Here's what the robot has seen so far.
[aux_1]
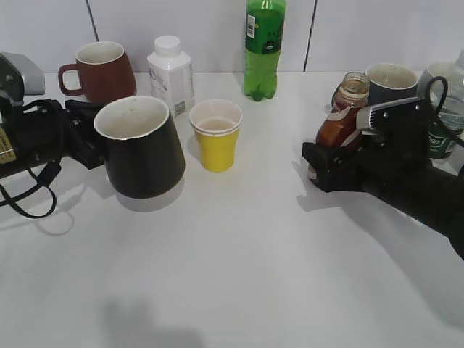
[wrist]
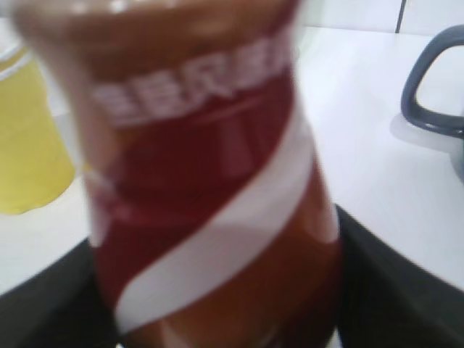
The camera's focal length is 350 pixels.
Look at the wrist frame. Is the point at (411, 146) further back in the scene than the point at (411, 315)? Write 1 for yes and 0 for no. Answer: 1
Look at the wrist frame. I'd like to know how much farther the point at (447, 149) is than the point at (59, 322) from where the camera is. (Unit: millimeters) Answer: approx. 116 mm
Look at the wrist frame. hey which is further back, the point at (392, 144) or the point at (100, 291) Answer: the point at (392, 144)
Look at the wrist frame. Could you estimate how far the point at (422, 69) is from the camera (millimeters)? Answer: approx. 170 mm
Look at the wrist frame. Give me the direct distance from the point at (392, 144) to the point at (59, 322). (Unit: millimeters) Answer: approx. 177 mm
